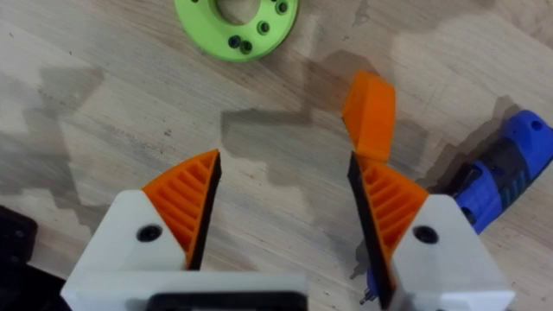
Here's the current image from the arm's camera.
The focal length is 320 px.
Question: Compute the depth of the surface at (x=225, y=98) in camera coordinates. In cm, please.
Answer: 27.3 cm

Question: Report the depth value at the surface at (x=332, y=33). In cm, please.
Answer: 24.7 cm

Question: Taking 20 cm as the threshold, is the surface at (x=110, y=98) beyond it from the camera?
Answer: Yes

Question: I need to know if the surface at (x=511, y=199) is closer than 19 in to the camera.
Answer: Yes

